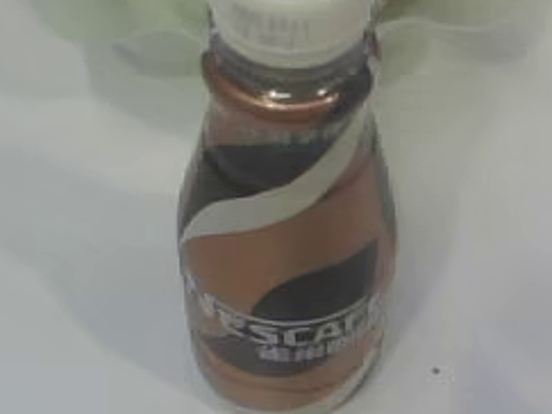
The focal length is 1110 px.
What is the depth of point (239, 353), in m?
0.29
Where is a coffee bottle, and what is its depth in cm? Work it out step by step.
Pixel: (289, 233)
Endpoints: (192, 165), (378, 149)
Size in pixels = sqrt((378 - 192)^2 + (165 - 149)^2) = 187 px
Physical size ≈ 4.3 cm
Depth = focal length * physical size / size in pixels = 1110 * 4.3 / 187 = 25.5 cm
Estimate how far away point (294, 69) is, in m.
0.22
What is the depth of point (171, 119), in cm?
39.5
